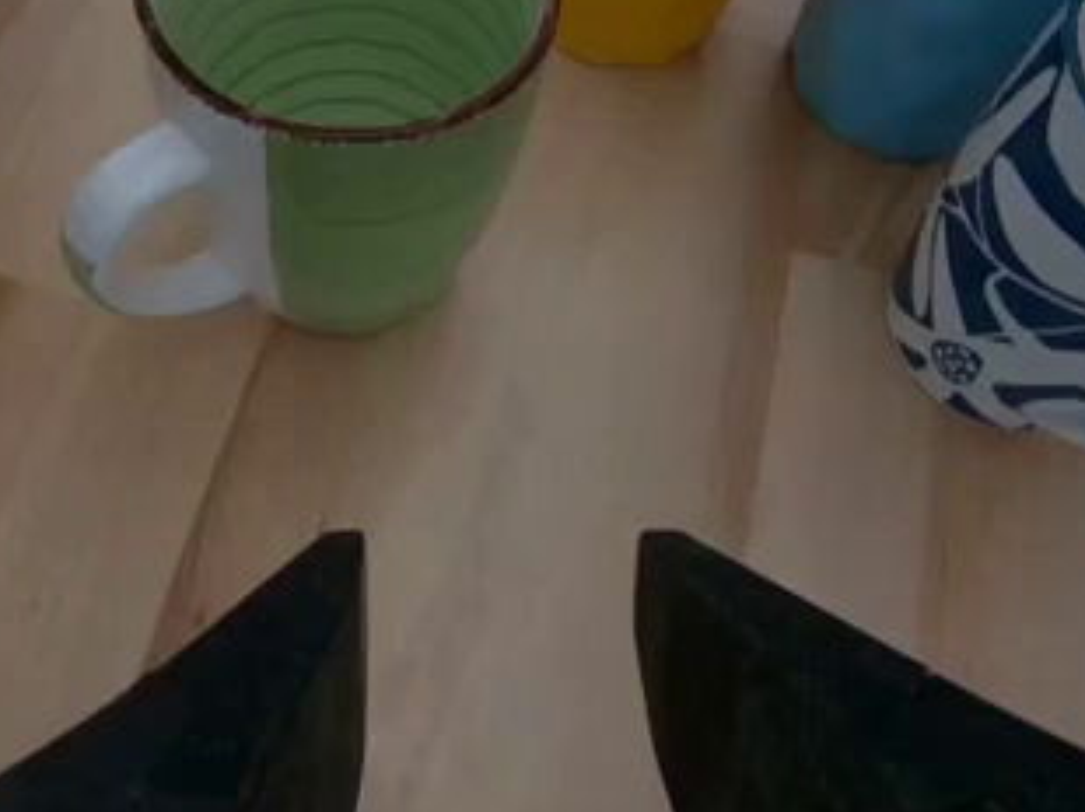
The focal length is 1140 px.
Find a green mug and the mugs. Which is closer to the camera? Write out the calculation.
Green mug: pixel (334, 89), depth ≈ 28.8 cm
Mugs: pixel (379, 204), depth ≈ 23.4 cm
Comparison: 23.4 < 28.8
Closer: mugs
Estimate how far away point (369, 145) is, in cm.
21.4
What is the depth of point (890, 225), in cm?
34.5
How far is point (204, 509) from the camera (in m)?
0.290
